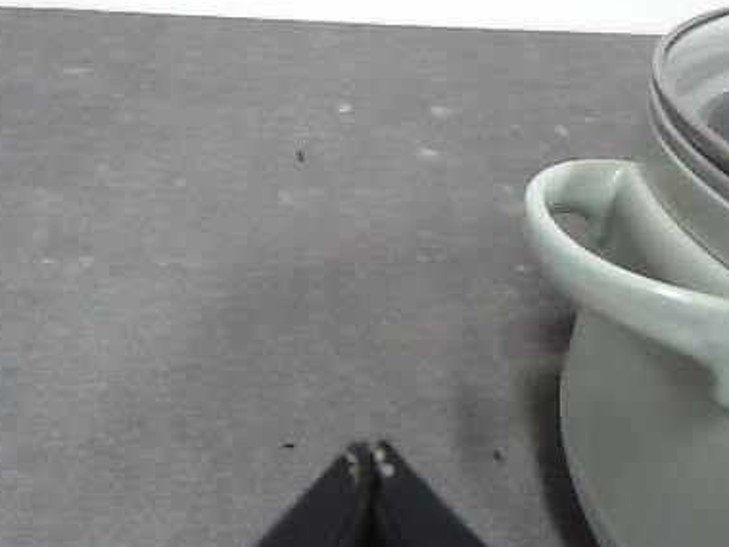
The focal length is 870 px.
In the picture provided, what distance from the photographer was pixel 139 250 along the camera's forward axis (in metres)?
0.41

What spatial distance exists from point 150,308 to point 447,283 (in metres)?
0.13

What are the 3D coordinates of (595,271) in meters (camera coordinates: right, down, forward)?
(0.048, 0.000, 0.179)

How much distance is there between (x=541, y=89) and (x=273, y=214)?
0.905 feet

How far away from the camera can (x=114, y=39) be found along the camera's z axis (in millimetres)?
685

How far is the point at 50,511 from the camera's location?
276mm

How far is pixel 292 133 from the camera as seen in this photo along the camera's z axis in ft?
1.78

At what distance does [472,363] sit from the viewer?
0.35 m

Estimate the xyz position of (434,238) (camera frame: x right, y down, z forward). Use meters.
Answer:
(0.035, -0.017, 0.440)

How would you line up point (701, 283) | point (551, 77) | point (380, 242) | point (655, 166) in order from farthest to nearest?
point (551, 77)
point (380, 242)
point (655, 166)
point (701, 283)

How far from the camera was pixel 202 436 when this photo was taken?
308mm

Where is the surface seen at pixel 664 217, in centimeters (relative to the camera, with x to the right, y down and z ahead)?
(7.1, -1.3, 20.5)

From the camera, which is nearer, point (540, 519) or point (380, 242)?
point (540, 519)

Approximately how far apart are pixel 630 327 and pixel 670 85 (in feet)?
0.27

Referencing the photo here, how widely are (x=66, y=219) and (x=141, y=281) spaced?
7.1 cm

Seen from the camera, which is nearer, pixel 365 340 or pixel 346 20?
pixel 365 340

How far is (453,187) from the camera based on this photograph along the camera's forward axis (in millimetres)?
491

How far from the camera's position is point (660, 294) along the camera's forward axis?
172 mm

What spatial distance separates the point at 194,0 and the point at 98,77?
16.7 centimetres

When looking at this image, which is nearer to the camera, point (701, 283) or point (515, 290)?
point (701, 283)

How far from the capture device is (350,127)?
1.831ft

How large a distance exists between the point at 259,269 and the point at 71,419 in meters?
0.12

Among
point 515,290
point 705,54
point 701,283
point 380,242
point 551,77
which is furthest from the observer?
point 551,77
